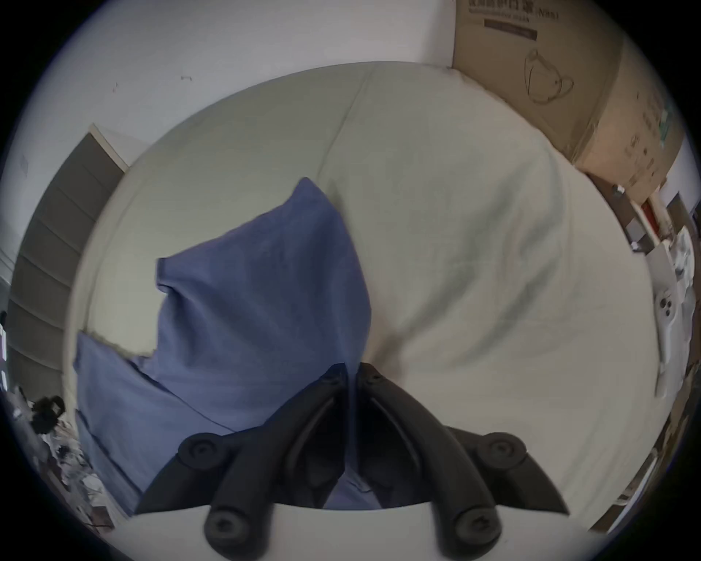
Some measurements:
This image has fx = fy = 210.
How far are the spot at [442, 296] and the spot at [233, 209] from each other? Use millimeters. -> About 194 millimetres
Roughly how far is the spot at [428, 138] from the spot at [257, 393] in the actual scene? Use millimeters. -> About 283 millimetres
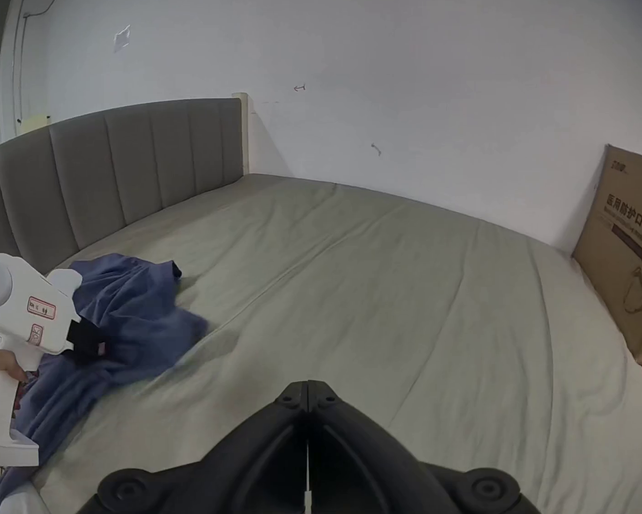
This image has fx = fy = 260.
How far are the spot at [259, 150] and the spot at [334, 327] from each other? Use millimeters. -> About 996 millimetres
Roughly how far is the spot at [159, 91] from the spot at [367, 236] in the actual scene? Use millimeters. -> About 1474 millimetres
